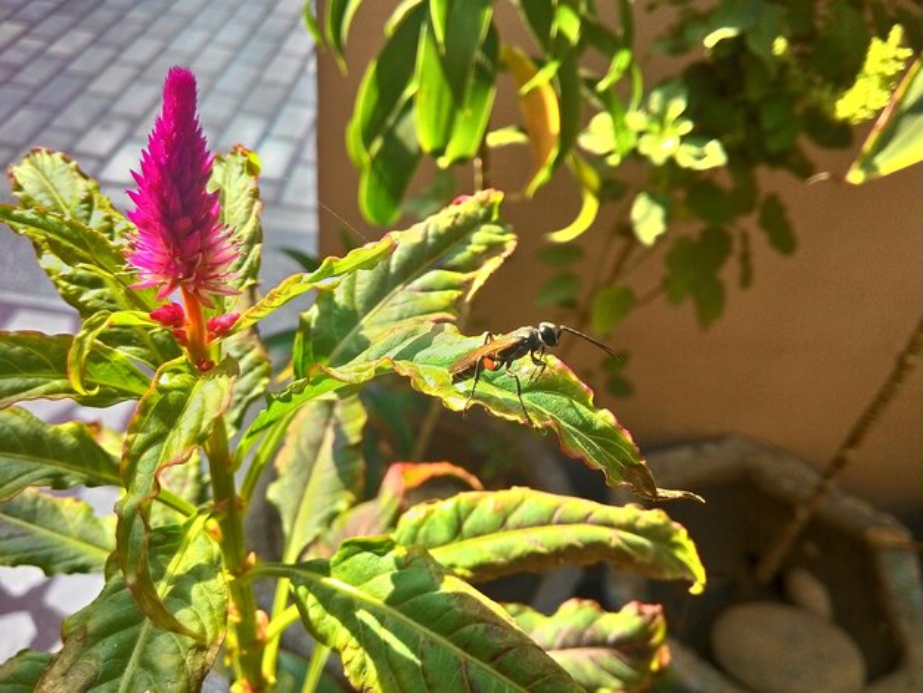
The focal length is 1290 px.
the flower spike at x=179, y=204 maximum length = 5 cm
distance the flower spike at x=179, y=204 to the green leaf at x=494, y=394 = 8 cm
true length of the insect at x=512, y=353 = 3 cm
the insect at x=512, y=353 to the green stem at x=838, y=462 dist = 33 cm
